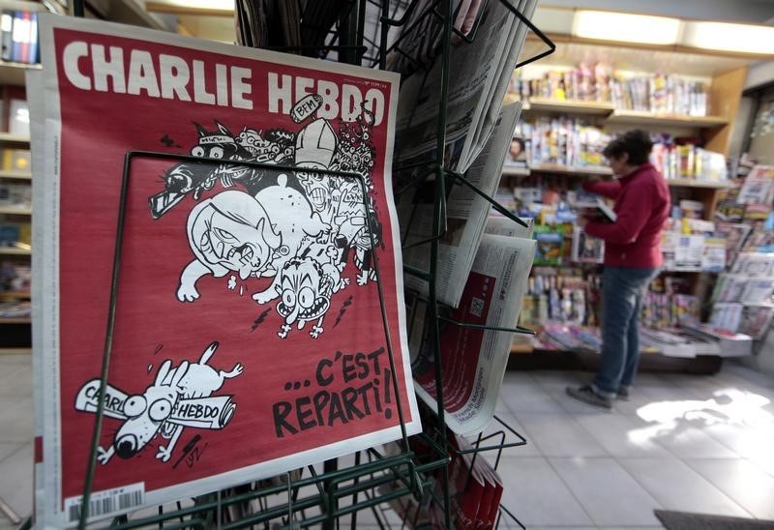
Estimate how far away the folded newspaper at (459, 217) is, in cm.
46.0
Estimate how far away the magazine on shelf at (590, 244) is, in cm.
221.7
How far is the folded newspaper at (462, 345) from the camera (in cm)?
47.7
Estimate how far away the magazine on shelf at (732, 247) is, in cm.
231.6
